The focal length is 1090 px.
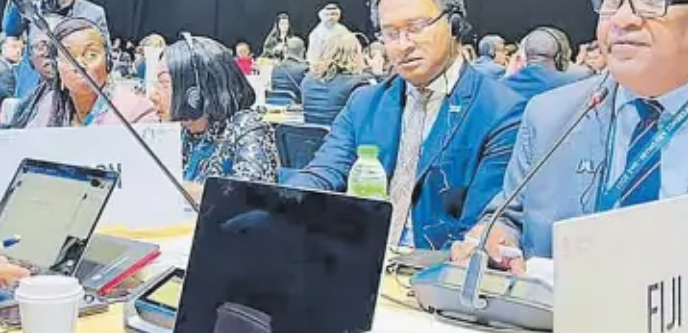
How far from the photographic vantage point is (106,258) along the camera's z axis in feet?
5.22

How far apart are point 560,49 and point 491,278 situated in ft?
15.6

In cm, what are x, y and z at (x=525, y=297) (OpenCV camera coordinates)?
(22, 16, 138)

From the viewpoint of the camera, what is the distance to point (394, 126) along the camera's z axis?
250 cm

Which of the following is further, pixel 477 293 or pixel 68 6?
pixel 68 6

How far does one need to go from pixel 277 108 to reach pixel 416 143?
4079mm

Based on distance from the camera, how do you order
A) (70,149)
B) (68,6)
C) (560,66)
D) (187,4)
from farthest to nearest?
(187,4), (560,66), (68,6), (70,149)

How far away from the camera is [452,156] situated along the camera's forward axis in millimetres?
2392

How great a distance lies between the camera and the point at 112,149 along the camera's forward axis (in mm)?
2021

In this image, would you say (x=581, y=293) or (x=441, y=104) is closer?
(x=581, y=293)

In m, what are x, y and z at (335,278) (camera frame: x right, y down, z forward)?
(-0.01, 0.12, 1.15)

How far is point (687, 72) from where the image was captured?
195 centimetres

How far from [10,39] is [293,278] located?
5696 mm

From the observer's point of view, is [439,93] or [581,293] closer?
[581,293]

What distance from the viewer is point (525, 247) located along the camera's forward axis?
6.28 ft

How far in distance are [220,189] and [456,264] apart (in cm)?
42

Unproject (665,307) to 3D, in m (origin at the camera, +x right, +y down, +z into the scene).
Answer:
(0.31, 0.14, 1.10)

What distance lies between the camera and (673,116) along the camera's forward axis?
194 centimetres

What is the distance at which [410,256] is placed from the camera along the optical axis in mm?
1766

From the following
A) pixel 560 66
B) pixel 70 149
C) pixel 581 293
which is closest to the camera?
pixel 581 293

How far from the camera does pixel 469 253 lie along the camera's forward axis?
163 cm

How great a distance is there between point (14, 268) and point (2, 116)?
2061 millimetres

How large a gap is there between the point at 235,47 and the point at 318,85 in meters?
4.69
